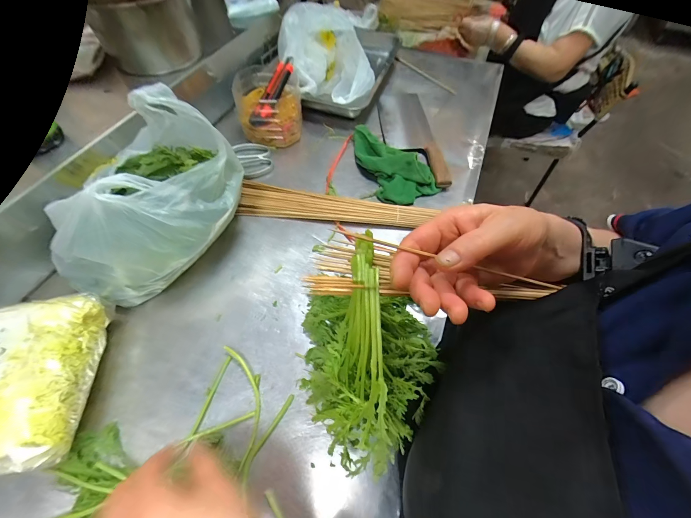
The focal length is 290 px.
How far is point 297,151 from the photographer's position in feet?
2.133

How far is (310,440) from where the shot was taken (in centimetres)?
34.6

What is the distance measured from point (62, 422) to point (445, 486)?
38.6 cm

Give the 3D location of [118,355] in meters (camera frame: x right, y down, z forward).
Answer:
(-0.310, 0.133, 0.400)

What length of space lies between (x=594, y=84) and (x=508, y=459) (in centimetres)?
127.3

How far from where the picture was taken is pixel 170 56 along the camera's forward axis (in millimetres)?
586

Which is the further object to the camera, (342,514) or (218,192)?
(218,192)

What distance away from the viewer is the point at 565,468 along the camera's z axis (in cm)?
14.6

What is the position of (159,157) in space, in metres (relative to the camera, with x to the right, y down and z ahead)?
(-0.293, -0.159, 0.459)

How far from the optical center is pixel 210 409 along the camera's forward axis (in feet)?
1.204

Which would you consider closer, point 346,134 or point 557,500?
point 557,500

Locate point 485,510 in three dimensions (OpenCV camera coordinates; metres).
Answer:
(0.081, 0.145, 0.169)

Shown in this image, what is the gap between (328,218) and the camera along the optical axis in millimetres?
530

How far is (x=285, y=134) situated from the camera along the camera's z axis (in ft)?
2.078

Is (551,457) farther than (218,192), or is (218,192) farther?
(218,192)

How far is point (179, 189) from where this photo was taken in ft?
1.275

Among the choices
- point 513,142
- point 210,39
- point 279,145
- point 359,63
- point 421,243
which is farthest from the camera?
point 513,142

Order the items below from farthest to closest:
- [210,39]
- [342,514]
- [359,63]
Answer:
1. [210,39]
2. [359,63]
3. [342,514]

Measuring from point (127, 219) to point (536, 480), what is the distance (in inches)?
17.38

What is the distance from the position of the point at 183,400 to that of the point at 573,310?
0.424 meters

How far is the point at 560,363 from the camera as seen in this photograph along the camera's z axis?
0.180 m

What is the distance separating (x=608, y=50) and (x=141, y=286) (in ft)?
4.387

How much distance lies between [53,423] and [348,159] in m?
0.591
